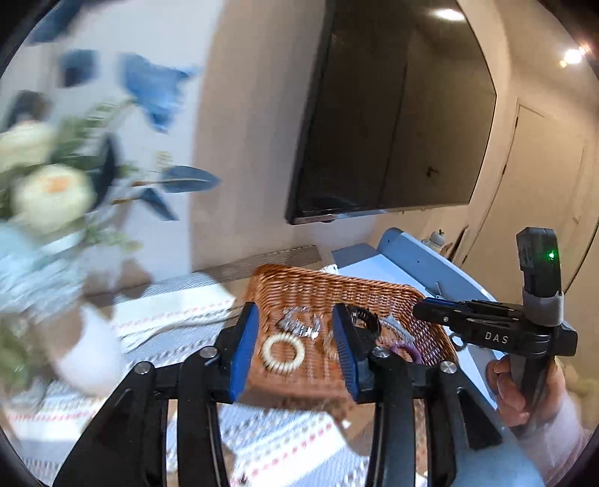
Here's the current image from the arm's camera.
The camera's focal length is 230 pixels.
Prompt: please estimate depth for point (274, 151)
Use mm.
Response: Approximately 305 millimetres

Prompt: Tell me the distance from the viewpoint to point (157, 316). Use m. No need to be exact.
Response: Approximately 0.26 metres

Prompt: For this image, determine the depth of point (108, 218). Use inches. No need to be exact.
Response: Approximately 8 inches

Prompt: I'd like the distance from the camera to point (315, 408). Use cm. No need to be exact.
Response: Approximately 22 centimetres

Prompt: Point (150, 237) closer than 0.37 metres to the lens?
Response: Yes

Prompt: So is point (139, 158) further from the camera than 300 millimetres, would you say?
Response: No

